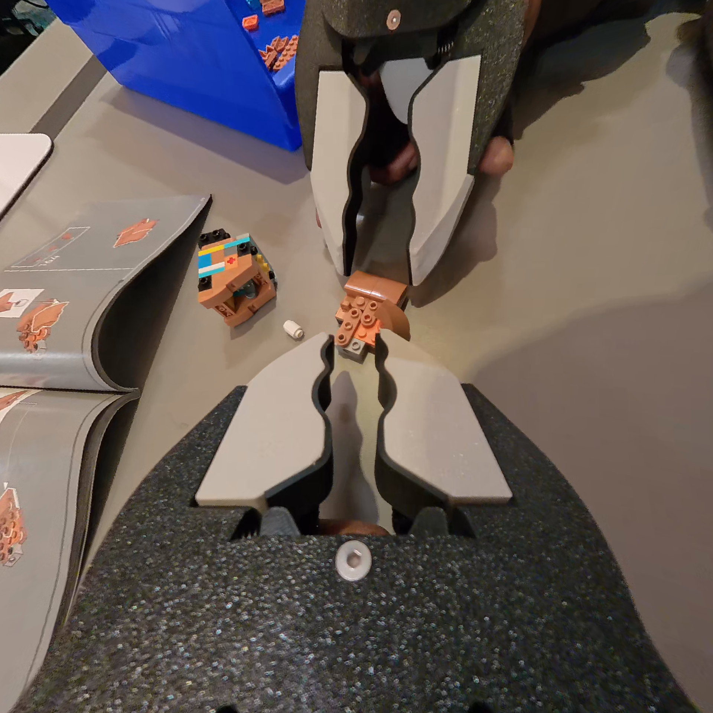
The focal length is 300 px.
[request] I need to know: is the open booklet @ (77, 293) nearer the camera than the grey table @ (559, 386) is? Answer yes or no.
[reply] no
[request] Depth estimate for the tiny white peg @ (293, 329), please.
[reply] I'd estimate 17.8 cm.
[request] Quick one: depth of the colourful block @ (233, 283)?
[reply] That's 16.7 cm.
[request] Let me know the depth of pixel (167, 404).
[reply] Looks like 18.3 cm.
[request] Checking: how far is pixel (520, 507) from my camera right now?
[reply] It's roughly 6.1 cm from the lens.
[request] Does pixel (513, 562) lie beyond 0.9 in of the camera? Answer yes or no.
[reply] yes
